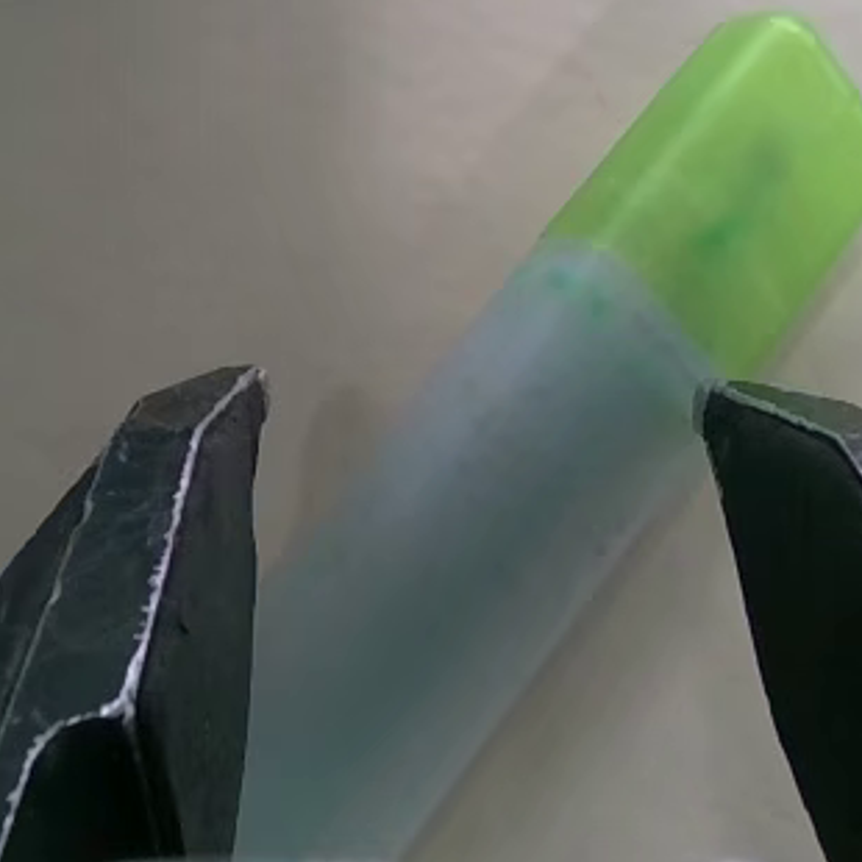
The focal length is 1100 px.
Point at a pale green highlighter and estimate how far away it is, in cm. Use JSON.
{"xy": [404, 624], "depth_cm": 10.5}
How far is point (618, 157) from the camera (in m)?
0.118
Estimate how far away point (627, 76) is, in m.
0.138
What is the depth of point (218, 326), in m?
0.125
